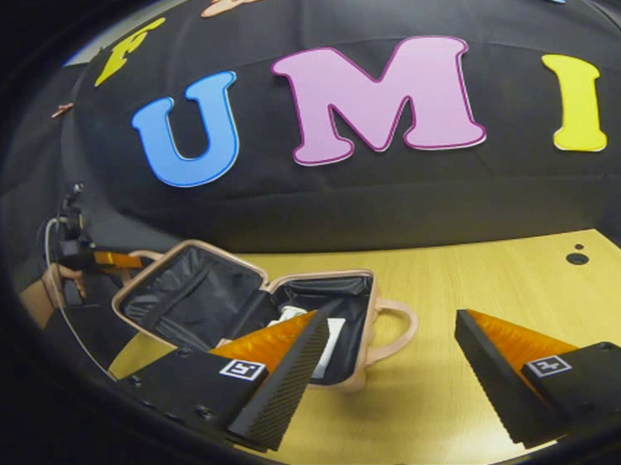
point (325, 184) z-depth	52.6 centimetres
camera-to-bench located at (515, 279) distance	34.9 centimetres
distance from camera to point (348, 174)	49.6 centimetres
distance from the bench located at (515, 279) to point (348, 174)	41.8 centimetres
